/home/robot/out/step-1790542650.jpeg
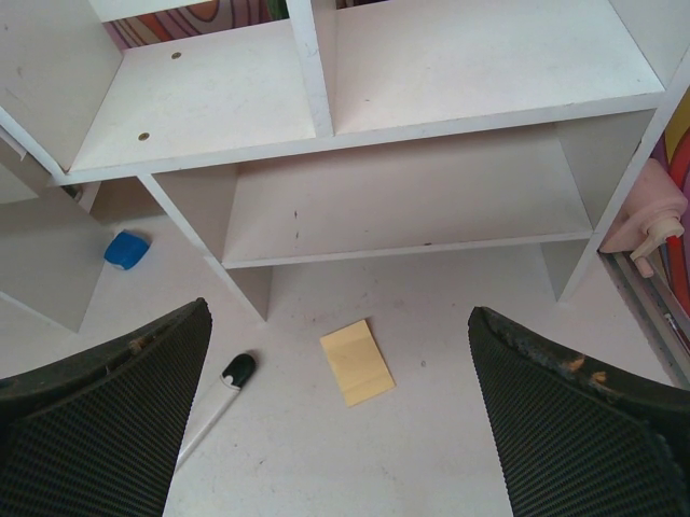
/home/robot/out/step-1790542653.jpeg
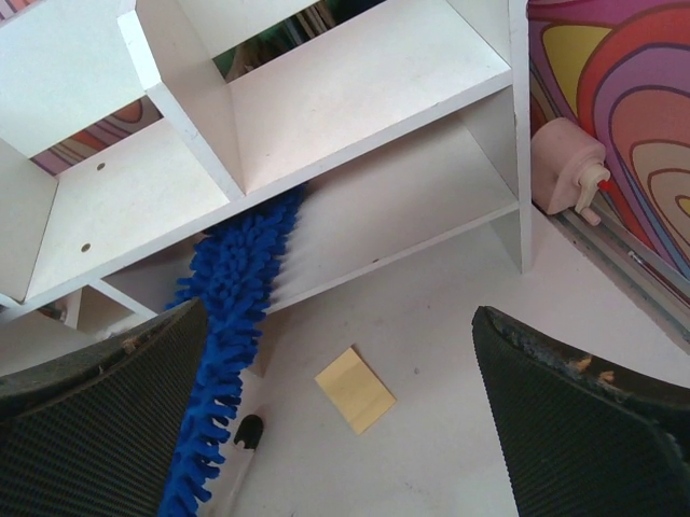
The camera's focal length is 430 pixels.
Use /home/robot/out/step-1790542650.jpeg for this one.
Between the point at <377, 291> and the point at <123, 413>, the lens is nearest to the point at <123, 413>.
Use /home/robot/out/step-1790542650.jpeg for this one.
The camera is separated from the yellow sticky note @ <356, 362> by 43.2 cm.
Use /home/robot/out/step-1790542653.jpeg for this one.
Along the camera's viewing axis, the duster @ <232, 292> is 35.6 cm out.
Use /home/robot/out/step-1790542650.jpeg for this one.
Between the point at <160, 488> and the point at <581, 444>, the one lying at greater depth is the point at <160, 488>.
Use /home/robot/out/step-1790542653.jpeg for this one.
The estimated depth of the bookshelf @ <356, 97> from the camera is 29.2 cm.
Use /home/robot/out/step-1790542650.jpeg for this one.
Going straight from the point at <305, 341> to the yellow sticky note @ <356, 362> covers 6.2 cm.
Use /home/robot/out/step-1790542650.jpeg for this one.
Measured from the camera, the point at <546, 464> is 9.5 cm away.
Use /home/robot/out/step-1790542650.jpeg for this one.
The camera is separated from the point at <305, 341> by 46.0 cm.
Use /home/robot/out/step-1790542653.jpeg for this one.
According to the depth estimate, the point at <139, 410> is 10.1 cm from the camera.
